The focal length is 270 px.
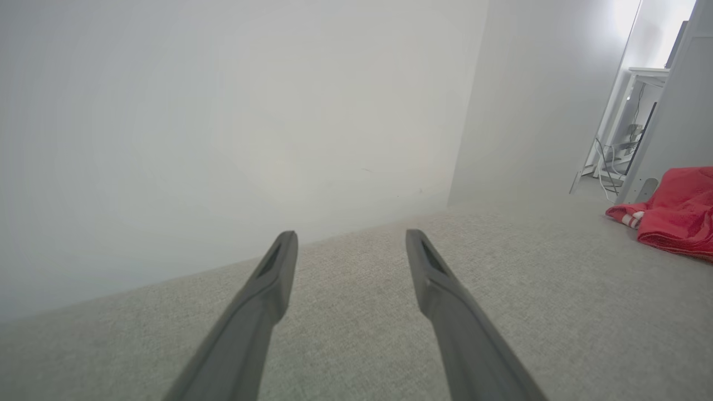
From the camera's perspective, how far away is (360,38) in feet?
1.351

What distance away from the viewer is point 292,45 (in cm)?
36.4

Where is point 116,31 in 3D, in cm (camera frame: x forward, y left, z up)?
(26.5, 24.2, 16.3)

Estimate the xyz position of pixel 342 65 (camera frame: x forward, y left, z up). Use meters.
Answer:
(0.413, 0.020, 0.191)

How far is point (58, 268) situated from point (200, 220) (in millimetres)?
164

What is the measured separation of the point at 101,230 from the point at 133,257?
52 mm

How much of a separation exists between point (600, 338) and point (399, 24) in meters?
0.462

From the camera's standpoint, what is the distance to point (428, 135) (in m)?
0.570

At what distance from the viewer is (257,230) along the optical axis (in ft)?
1.432

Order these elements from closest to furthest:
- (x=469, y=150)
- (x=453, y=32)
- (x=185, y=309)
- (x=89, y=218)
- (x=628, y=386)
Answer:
(x=628, y=386) < (x=185, y=309) < (x=89, y=218) < (x=453, y=32) < (x=469, y=150)

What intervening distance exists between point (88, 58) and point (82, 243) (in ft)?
0.695

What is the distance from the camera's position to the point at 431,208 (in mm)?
664

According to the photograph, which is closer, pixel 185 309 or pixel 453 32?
pixel 185 309

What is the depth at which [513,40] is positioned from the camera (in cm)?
61.6

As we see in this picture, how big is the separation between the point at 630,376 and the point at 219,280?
11.36 inches

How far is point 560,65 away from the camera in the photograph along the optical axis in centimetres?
76.3

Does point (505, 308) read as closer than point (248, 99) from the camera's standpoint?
Yes

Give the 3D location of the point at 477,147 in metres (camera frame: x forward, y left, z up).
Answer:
(0.680, -0.301, 0.112)

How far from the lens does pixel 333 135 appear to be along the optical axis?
451 millimetres

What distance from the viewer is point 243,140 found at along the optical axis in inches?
14.85

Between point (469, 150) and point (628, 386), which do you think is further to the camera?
point (469, 150)

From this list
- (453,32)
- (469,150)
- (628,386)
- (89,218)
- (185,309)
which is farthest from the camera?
(469,150)

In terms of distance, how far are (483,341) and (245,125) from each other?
0.379 meters
